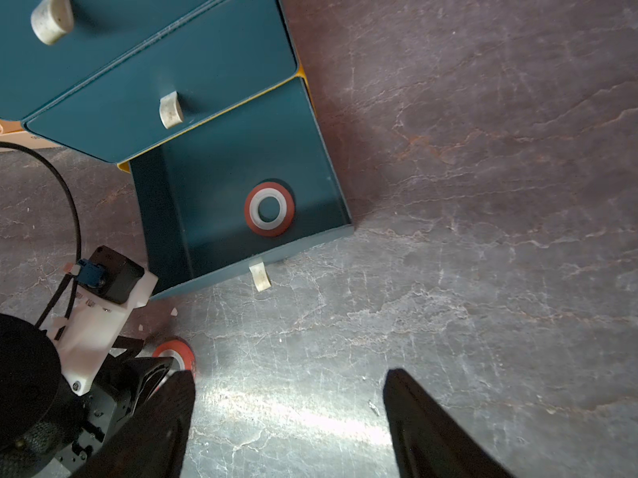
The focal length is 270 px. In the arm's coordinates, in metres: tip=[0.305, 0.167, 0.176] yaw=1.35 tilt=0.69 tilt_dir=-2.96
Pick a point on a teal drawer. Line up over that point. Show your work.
Teal drawer: at (222, 58)
Spot straight below the gripper: (340, 321)
Offset right in the image ~ -0.058 m
Offset up in the image ~ 0.169 m
Image right, in the arm's axes = (cos(yaw), sin(yaw)) = (cos(1.35), sin(1.35)) = (0.219, 0.976)
Image up, in the arm's axes = (-sin(yaw), cos(yaw)) = (-0.976, 0.219)
Move = offset right * image right + offset up * image up = -0.058 * (0.219, 0.976) + 0.169 * (-0.976, 0.219) = (-0.178, -0.020) m
Goal = tip + move = (0.305, 0.167) + (-0.178, -0.020) = (0.127, 0.147) m
Length of the move = sqrt((-0.178)**2 + (-0.020)**2) = 0.179 m
Lined up before moving (within 0.02 m)? 0.179 >= 0.02, so no
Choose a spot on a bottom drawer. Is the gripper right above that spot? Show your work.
Bottom drawer: at (195, 178)
Spot straight below the gripper: (340, 321)
Offset right in the image ~ -0.160 m
Offset up in the image ~ 0.142 m
Image right, in the arm's axes = (cos(yaw), sin(yaw)) = (cos(1.35), sin(1.35)) = (0.219, 0.976)
Image up, in the arm's axes = (-sin(yaw), cos(yaw)) = (-0.976, 0.219)
Move = offset right * image right + offset up * image up = -0.160 * (0.219, 0.976) + 0.142 * (-0.976, 0.219) = (-0.174, -0.125) m
Goal = tip + move = (0.305, 0.167) + (-0.174, -0.125) = (0.131, 0.042) m
Length of the move = sqrt((-0.174)**2 + (-0.125)**2) = 0.214 m
Lined up (within 0.02 m)? 0.214 >= 0.02, so no
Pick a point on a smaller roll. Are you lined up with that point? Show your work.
Smaller roll: at (267, 190)
Spot straight below the gripper: (340, 321)
Offset right in the image ~ -0.070 m
Offset up in the image ~ 0.121 m
Image right, in the arm's axes = (cos(yaw), sin(yaw)) = (cos(1.35), sin(1.35)) = (0.219, 0.976)
Image up, in the arm's axes = (-sin(yaw), cos(yaw)) = (-0.976, 0.219)
Move = offset right * image right + offset up * image up = -0.070 * (0.219, 0.976) + 0.121 * (-0.976, 0.219) = (-0.133, -0.042) m
Goal = tip + move = (0.305, 0.167) + (-0.133, -0.042) = (0.172, 0.125) m
Length of the move = sqrt((-0.133)**2 + (-0.042)**2) = 0.139 m
Lined up (within 0.02 m)? 0.139 >= 0.02, so no
